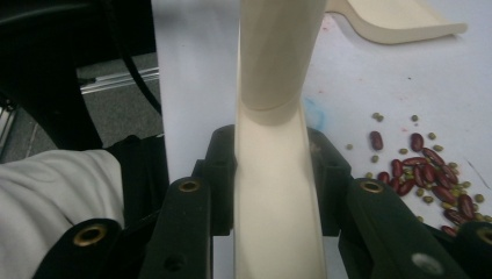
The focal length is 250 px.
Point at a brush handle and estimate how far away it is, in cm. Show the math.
Position in the image: (273, 144)
Edges: (234, 139), (308, 139)
Apparent size = 308 − 234 = 74 px
Actual size ≈ 2.7 cm
Depth = focal length × actual size / apparent size = 250 × 2.7 / 74 = 9.1 cm
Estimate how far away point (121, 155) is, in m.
0.26
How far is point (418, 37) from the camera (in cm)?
25.0
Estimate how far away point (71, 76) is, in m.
0.32
